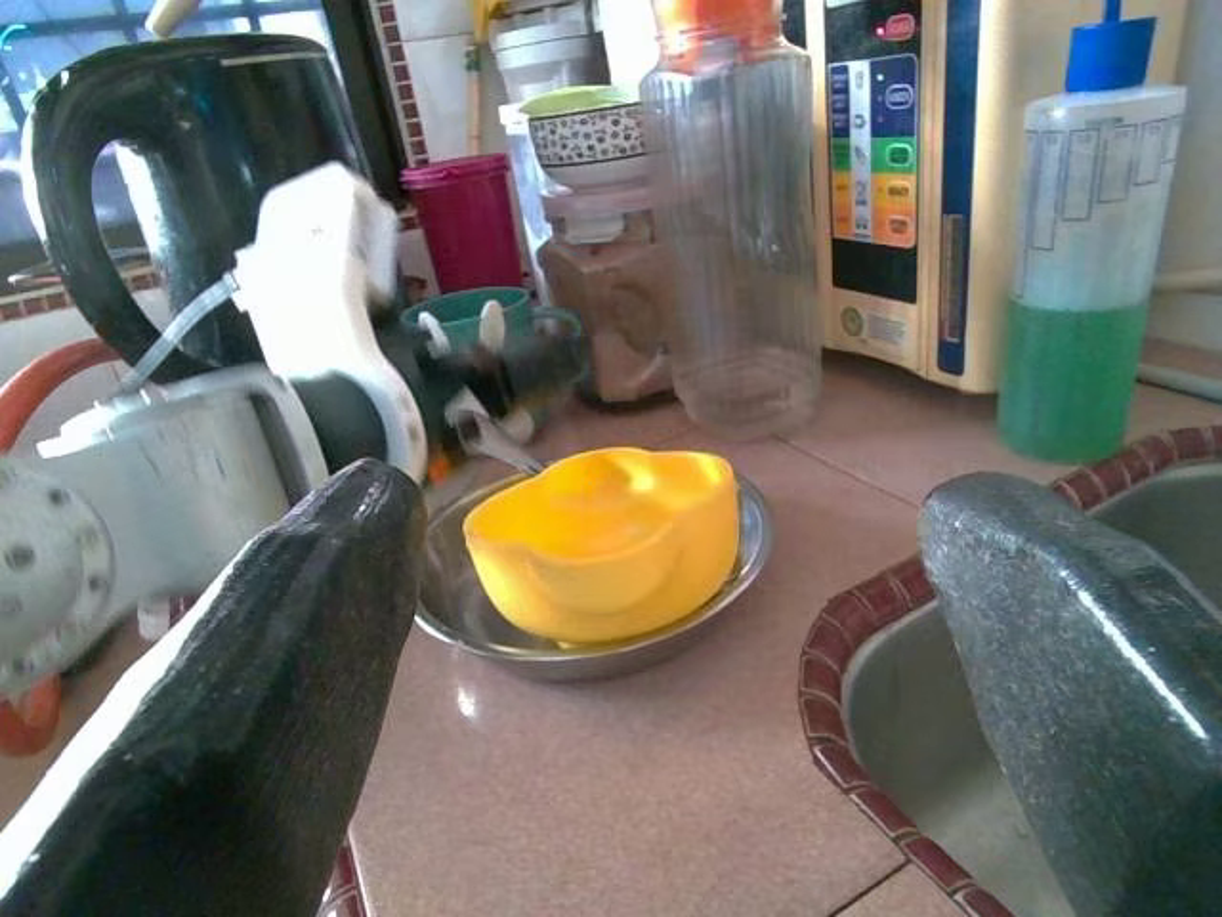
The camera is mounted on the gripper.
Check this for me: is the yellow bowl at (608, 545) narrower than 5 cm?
no
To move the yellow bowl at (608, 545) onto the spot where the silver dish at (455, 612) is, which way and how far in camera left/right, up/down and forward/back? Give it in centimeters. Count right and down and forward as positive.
(-6.9, 3.6, 4.5)
